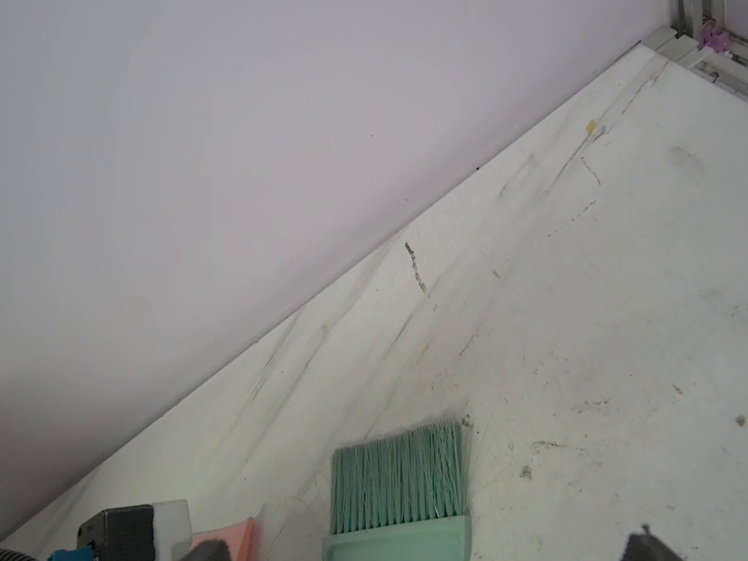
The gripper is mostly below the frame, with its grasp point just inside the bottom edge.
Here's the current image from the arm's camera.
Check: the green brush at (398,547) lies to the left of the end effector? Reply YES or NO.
YES
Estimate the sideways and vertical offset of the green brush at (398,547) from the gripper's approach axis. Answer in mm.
The gripper should go 14 millimetres left and 174 millimetres down.
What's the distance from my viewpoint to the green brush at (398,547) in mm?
Close to 289 millimetres.
